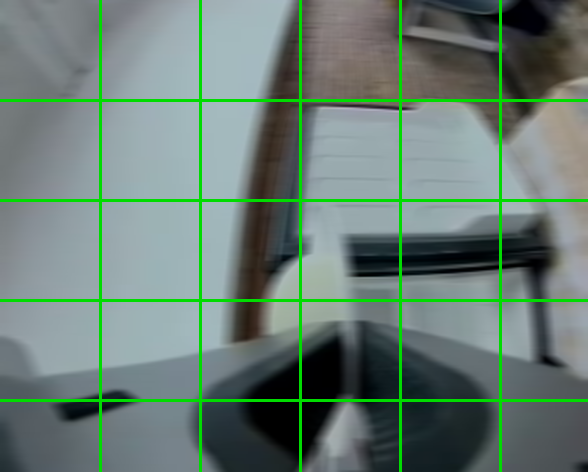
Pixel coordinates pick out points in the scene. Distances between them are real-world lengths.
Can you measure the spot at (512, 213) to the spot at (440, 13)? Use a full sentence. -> The segment joining the spot at (512, 213) and the spot at (440, 13) has a length of 2038 mm.
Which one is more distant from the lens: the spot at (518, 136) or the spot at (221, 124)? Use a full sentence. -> Depth comparison of the spot at (518, 136) and the spot at (221, 124): the farther is the spot at (221, 124).
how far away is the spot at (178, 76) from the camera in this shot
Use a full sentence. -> The spot at (178, 76) appears at a camera distance of 997 mm.
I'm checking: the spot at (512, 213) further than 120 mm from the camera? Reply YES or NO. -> YES
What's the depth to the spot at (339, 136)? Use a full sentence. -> Along the camera's viewing axis, the spot at (339, 136) is 454 mm out.
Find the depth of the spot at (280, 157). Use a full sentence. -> The camera is separated from the spot at (280, 157) by 945 mm.
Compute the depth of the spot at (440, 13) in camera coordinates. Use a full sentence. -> Measured from the camera, the spot at (440, 13) is 1160 mm away.
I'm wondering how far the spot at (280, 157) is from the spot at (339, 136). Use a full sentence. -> The spot at (339, 136) and the spot at (280, 157) sit about 524 mm from each other.
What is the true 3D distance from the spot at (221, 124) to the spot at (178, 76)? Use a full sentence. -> In the real scene, the spot at (221, 124) and the spot at (178, 76) are separated by 464 mm, point to point.
